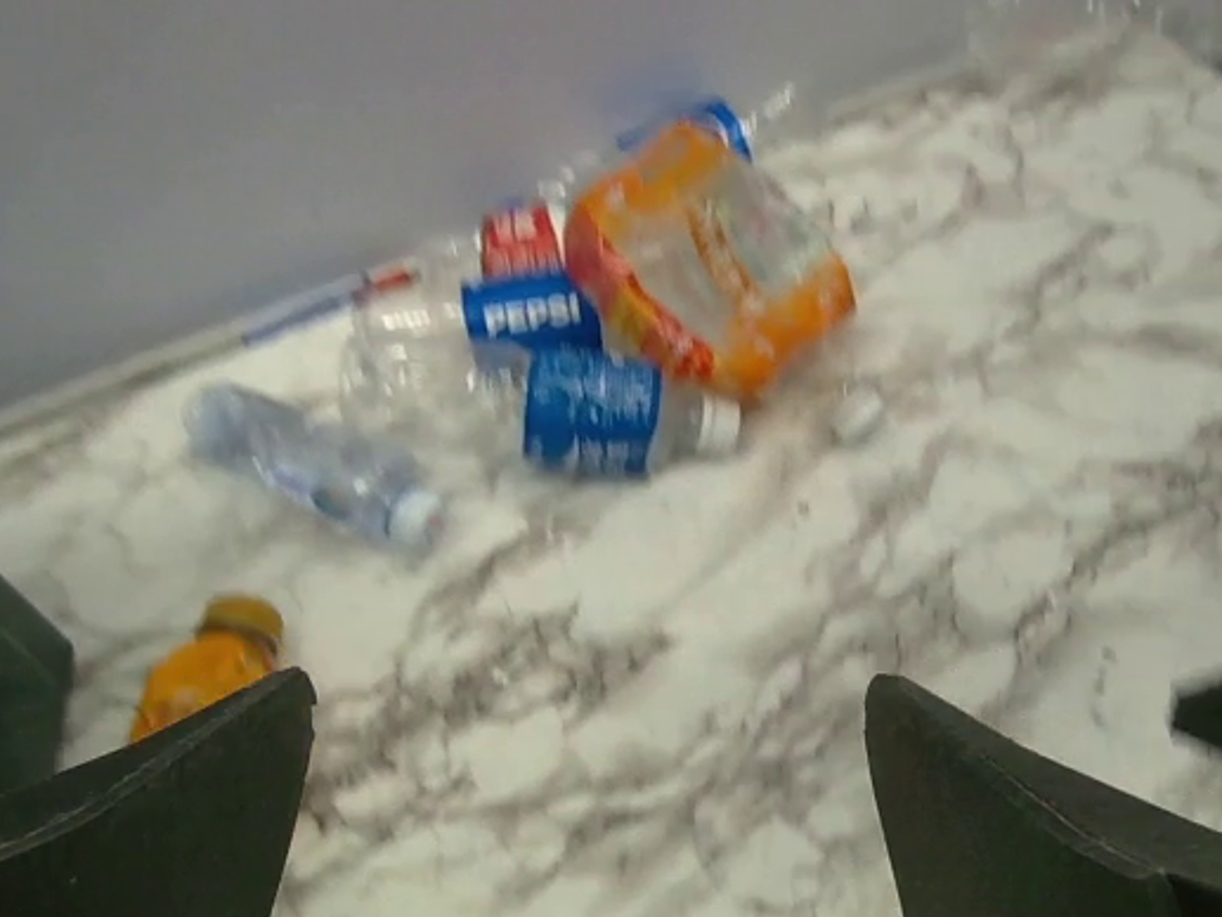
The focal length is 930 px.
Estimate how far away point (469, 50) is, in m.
0.55
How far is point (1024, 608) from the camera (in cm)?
45.9
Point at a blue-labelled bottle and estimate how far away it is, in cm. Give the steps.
Location: (355, 478)
Edge pixels: (297, 503), (336, 424)
Size in the image = sqrt((336 - 297)^2 + (503 - 424)^2) = 88 px
True size: about 5.0 cm
Distance = focal length * true size / size in the image = 930 * 5.0 / 88 = 52.8 cm
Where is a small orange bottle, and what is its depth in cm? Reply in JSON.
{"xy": [235, 648], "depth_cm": 43.6}
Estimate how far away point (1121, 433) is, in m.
0.51
